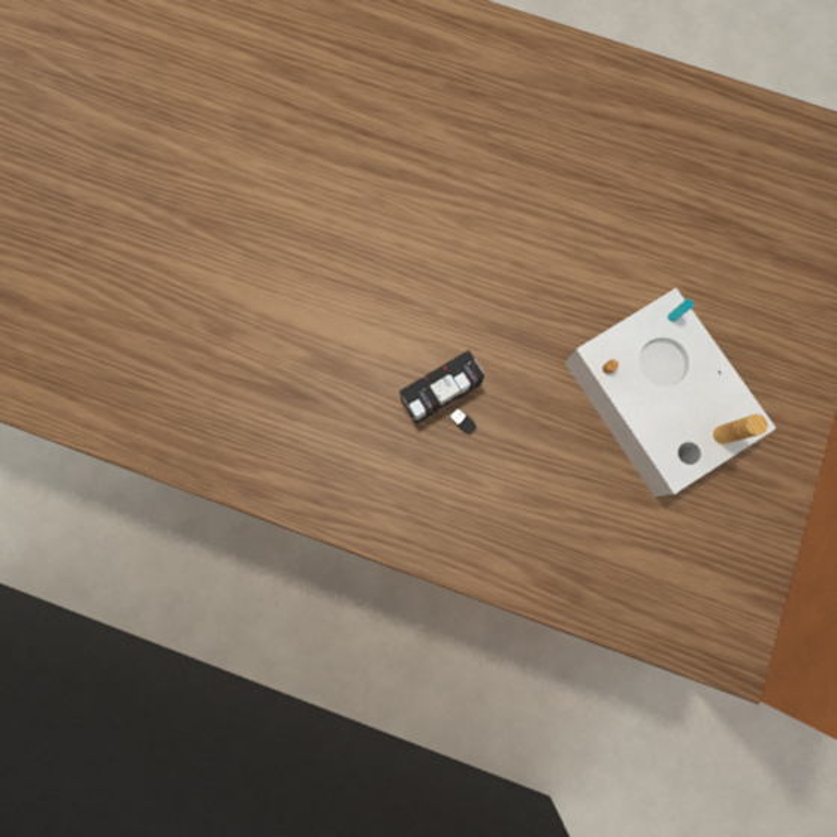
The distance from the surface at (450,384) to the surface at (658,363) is 22.1 cm.
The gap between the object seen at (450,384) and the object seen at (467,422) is 1.0 cm.
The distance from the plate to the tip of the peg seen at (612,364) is 1.7 cm.
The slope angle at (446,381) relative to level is 0°.
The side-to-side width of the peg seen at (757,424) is 2.0 cm.
